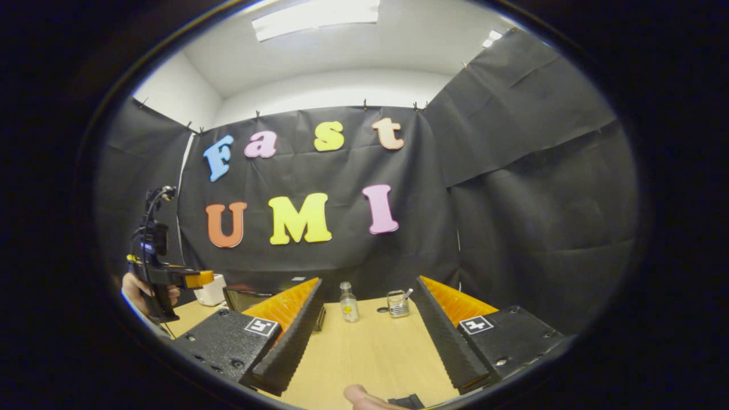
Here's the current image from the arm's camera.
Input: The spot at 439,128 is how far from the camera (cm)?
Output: 107.9 centimeters
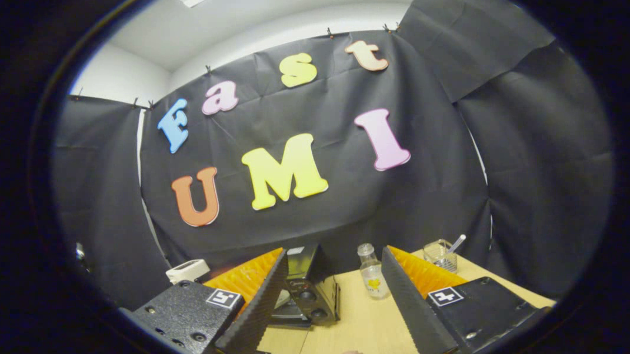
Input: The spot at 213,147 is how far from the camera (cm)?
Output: 87.7 centimeters
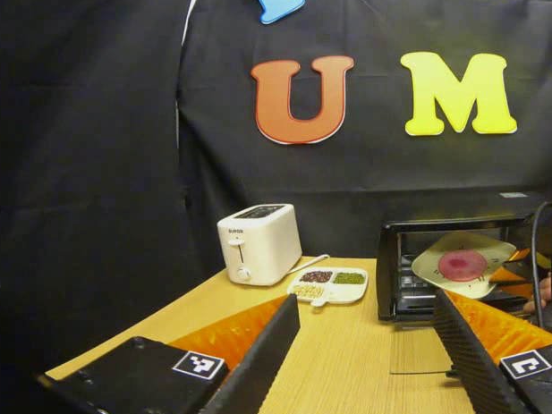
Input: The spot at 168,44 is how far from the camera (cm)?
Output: 77.1 centimeters
